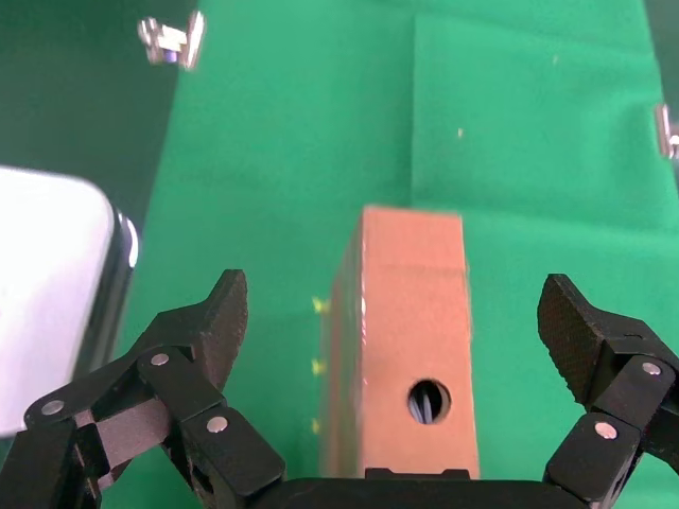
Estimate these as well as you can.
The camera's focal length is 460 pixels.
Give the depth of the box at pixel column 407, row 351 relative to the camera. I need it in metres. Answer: 0.19 m.
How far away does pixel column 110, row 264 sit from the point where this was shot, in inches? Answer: 18 in.
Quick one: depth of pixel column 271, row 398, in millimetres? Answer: 415 mm.
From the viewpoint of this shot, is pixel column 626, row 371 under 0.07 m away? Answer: No.
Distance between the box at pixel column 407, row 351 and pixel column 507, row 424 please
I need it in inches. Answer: 11 in.
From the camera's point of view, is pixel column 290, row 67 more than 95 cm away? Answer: No.
